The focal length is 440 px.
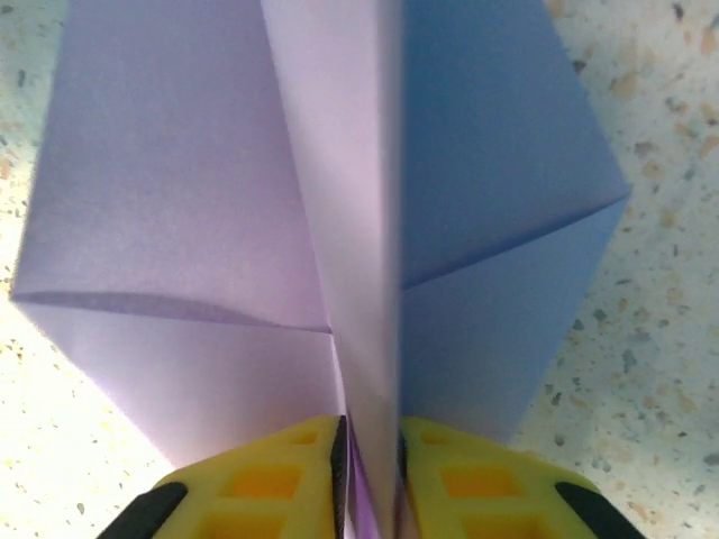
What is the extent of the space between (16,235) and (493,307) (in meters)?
0.126

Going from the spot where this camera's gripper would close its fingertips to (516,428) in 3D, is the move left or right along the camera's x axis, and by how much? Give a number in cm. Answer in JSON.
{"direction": "right", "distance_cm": 3.0}

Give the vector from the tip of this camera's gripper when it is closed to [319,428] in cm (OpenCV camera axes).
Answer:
(-0.9, -0.6, -1.1)

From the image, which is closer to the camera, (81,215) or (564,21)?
(564,21)

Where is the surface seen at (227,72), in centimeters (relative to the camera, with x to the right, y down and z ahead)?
(-2.7, -4.1, 8.8)

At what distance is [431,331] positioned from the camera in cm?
8.7

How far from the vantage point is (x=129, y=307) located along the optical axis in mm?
111

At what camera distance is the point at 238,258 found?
0.322ft

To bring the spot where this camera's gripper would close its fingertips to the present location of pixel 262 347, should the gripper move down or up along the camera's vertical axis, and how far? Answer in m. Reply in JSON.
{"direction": "up", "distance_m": 0.018}

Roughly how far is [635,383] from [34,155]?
0.473 ft

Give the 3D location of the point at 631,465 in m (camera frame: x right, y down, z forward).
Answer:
(0.052, 0.037, 0.083)

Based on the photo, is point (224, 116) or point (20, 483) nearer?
point (224, 116)

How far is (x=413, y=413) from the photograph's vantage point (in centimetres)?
9.3

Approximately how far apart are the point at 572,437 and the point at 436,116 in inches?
2.62

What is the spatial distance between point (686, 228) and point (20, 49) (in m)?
0.143

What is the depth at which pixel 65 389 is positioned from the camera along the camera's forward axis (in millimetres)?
132

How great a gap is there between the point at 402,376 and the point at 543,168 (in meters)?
0.048

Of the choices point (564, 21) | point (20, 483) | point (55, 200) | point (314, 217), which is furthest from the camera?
point (20, 483)

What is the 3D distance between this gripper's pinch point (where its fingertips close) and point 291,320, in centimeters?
3.0

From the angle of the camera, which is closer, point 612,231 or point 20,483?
point 612,231

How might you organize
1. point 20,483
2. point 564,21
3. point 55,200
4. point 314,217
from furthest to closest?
1. point 20,483
2. point 55,200
3. point 314,217
4. point 564,21

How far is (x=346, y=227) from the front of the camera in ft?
0.287

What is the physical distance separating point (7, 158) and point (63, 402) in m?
0.072

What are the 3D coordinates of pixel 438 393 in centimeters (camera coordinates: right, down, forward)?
(1.6, 2.4, 9.0)

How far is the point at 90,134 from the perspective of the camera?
0.102 m

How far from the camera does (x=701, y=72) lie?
2.52 inches

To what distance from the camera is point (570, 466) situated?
0.287 ft
